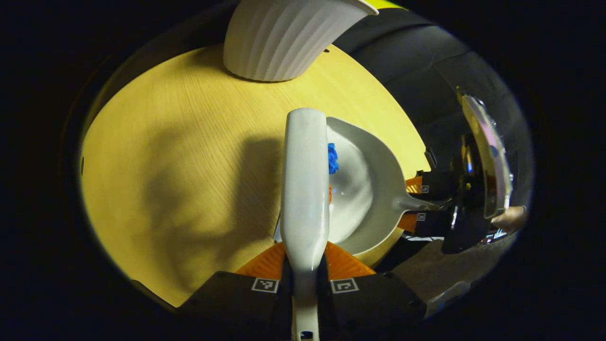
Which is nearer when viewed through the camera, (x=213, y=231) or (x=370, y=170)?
(x=213, y=231)

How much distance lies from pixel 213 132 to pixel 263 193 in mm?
125

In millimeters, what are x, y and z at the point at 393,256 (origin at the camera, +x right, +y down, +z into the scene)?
(212, 225, 255)

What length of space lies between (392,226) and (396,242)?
0.550 ft

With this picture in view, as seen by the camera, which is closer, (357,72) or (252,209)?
(252,209)

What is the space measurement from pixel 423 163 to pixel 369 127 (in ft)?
1.010

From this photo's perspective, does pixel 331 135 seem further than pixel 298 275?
Yes

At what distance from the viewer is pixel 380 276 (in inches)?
2.52

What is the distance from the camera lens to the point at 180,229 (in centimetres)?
14.2

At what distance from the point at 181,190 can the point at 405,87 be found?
843mm

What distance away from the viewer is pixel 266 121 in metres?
0.220

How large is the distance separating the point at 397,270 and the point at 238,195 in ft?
1.209

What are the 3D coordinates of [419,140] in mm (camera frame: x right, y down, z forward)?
(447, -140, 442)

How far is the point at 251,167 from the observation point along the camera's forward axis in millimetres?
199

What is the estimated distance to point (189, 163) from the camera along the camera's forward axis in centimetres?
16.4

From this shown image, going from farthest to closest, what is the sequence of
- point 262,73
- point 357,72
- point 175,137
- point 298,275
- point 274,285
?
point 357,72
point 262,73
point 175,137
point 298,275
point 274,285

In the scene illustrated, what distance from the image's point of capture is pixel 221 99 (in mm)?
197

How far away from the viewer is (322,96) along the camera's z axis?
0.924 ft

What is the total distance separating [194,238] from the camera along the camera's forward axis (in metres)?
0.147

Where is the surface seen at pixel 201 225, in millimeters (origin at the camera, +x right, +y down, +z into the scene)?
(-134, 79, 156)

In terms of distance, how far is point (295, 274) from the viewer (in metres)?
0.089

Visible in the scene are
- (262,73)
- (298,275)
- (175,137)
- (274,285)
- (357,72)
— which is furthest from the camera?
(357,72)

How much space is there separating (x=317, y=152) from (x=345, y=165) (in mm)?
125
